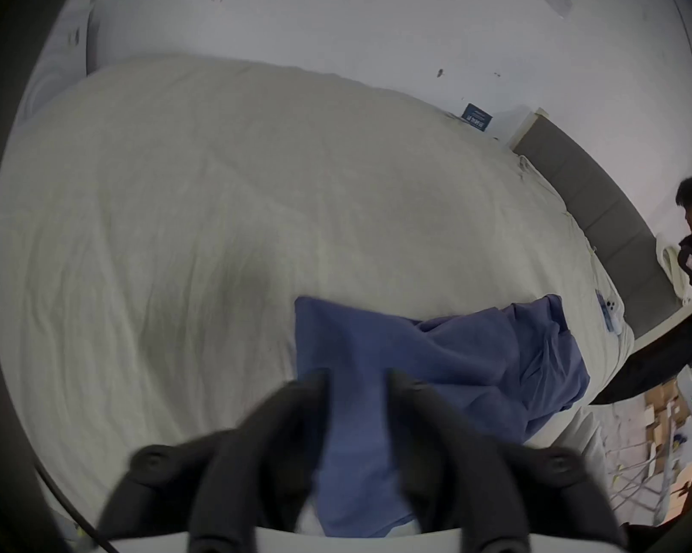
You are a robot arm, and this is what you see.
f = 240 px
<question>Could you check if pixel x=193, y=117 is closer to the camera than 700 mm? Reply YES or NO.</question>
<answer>YES</answer>
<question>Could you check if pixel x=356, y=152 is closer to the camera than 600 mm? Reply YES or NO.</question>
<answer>YES</answer>
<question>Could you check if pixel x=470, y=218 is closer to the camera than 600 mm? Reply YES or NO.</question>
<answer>YES</answer>
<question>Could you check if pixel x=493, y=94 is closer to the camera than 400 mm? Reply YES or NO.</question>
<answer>NO</answer>
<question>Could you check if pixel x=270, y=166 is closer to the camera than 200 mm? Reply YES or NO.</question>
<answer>NO</answer>
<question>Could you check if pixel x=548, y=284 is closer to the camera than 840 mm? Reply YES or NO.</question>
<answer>YES</answer>
